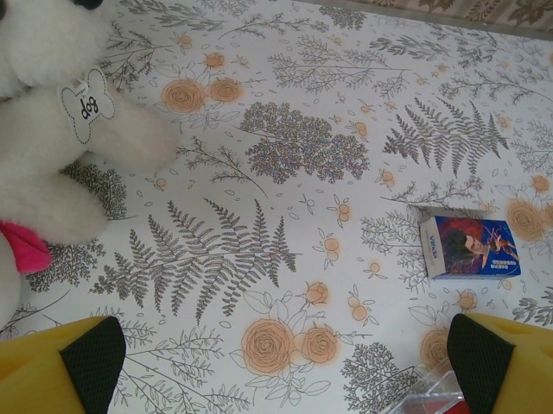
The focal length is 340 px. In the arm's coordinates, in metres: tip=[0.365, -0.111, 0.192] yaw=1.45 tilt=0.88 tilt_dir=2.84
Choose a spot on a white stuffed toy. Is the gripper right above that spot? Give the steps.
White stuffed toy: at (52, 103)
Where the gripper would land: (237, 345)
Gap right in the picture ≈ -0.111 m
Gap up in the picture ≈ 0.116 m
Picture right, in the arm's axes = (cos(yaw), sin(yaw)) = (cos(1.45), sin(1.45)) = (0.121, 0.993)
Picture up, in the arm's axes = (-sin(yaw), cos(yaw)) = (-0.993, 0.121)
Move = gap right * picture right + gap up * picture up = -0.111 * (0.121, 0.993) + 0.116 * (-0.993, 0.121) = (-0.129, -0.096) m
New position = tip + move = (0.365, -0.111) + (-0.129, -0.096) = (0.236, -0.207) m
Distance to move = sqrt((-0.129)^2 + (-0.096)^2) = 0.161 m
Lined up (within 0.02 m)? 0.161 >= 0.02, so no
